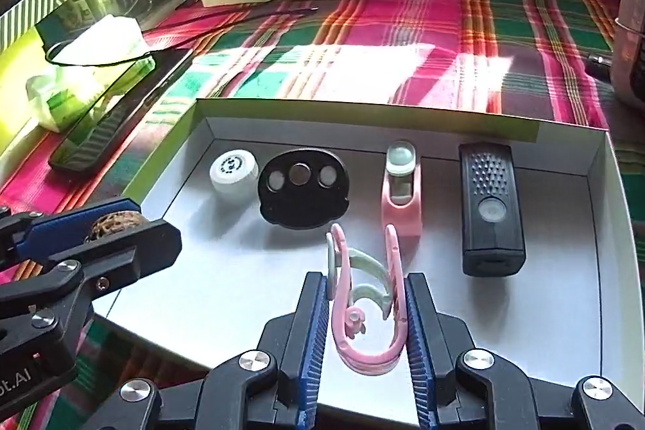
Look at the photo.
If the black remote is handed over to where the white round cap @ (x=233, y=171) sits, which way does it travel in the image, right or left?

left

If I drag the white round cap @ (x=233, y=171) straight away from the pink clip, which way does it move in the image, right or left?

left

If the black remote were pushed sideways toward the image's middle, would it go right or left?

left

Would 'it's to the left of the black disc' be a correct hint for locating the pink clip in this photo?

no

